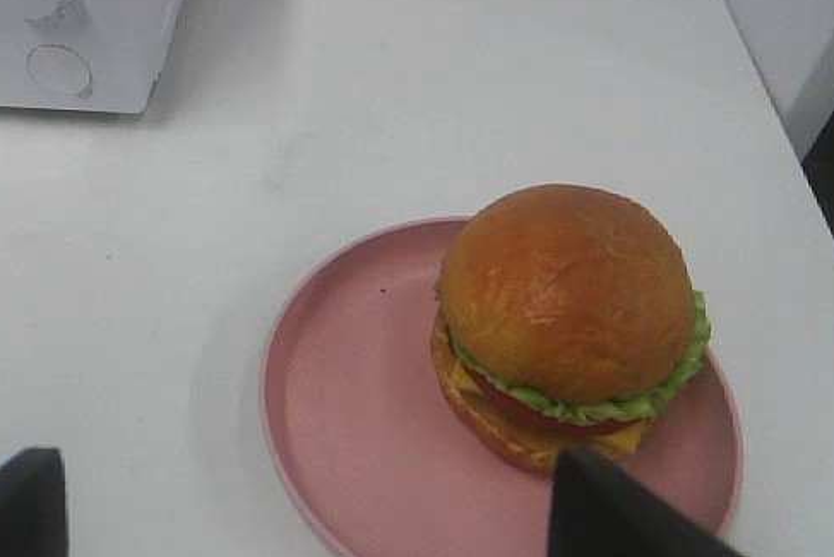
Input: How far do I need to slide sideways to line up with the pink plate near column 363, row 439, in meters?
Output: 0.028 metres to the right
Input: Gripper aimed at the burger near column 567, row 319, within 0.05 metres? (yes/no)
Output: no
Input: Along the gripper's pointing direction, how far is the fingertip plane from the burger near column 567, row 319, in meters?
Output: ~0.185 metres
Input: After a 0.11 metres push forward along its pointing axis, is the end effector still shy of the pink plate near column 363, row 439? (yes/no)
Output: yes
